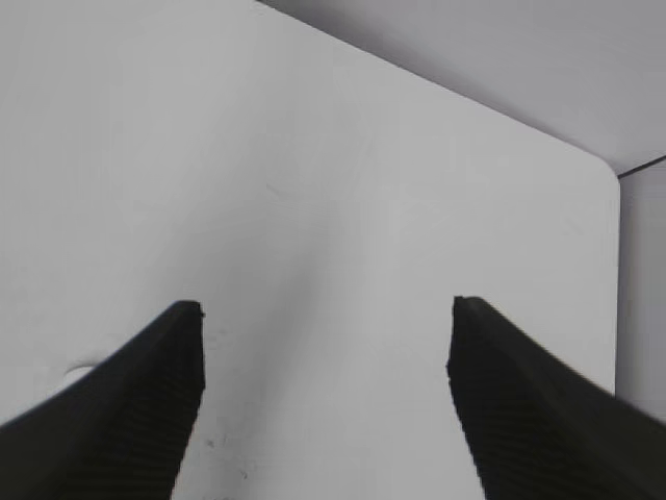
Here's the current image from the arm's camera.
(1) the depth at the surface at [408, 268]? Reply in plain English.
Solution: The estimated depth of the surface at [408, 268] from the camera is 360 millimeters.
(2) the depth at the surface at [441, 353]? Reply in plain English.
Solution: The estimated depth of the surface at [441, 353] from the camera is 353 millimeters.
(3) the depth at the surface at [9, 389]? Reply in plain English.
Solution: The estimated depth of the surface at [9, 389] from the camera is 270 millimeters.
